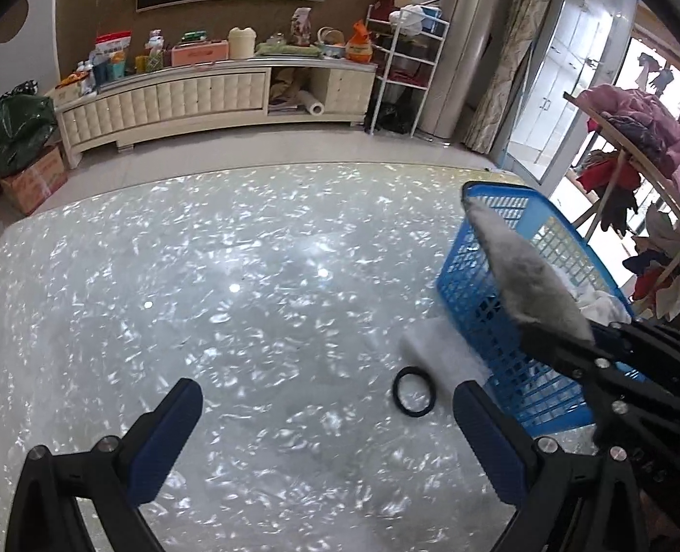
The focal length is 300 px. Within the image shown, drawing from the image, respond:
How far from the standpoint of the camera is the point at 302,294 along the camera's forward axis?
297 millimetres

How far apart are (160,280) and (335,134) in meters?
1.436

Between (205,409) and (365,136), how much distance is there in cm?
162.2

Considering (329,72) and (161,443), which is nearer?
(161,443)

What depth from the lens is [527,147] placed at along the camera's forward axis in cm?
196.3

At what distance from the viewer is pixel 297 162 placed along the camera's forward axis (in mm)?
1235

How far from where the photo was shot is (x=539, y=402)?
0.194 m

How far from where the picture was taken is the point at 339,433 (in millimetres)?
217

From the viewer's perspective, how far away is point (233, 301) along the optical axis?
27.5 cm

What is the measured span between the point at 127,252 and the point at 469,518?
1.479 ft

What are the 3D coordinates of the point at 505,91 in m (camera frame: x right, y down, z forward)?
(1.064, -1.193, 1.414)

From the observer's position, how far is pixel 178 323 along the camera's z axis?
0.247m

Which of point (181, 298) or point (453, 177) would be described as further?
point (453, 177)

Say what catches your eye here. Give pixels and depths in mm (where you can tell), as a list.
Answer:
- white cloth (438, 341): 267 mm
- glossy pearl-patterned table (223, 284): 285 mm
- black ring (413, 391)
- basket (507, 206): 297 mm

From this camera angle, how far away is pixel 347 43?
1197 millimetres

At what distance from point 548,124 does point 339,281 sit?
267.4 cm

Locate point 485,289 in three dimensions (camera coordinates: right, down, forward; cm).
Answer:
(13.2, 1.1, 24.8)

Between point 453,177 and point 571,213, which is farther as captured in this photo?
point 571,213
